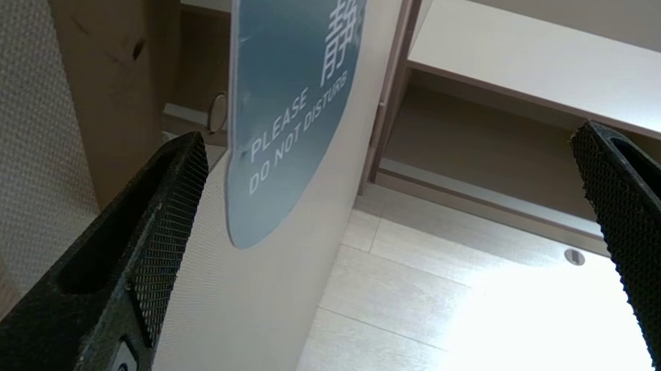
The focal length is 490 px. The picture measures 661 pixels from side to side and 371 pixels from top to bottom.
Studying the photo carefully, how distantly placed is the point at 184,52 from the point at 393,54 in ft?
3.180

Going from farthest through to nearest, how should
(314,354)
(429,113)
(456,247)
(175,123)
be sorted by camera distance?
(429,113), (456,247), (314,354), (175,123)

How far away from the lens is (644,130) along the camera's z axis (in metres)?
1.051

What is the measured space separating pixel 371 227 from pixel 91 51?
1.190 metres

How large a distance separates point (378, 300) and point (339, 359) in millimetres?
168

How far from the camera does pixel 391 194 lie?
137.0cm

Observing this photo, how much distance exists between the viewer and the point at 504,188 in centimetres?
136.3

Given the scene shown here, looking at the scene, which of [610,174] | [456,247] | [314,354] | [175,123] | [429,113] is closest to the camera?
[610,174]

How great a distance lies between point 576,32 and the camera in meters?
1.395

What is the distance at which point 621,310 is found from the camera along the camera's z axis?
46.71 inches

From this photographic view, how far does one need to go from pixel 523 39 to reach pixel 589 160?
1.340 meters

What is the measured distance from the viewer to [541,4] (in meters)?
1.403

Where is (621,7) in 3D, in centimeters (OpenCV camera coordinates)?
(82.9, -50.8, 134.3)

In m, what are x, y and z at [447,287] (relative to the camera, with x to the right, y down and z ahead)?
(0.281, 0.243, 1.178)

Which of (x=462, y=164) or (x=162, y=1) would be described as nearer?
(x=162, y=1)

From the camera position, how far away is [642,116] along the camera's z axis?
3.594 feet

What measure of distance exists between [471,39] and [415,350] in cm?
78.6

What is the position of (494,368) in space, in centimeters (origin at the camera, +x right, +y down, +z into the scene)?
(34.9, 38.9, 104.8)

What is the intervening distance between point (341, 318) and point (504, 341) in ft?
1.209

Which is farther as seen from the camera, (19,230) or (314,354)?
(314,354)

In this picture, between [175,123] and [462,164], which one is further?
[462,164]

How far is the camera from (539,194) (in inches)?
53.91

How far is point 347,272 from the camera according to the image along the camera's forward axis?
117.5 cm
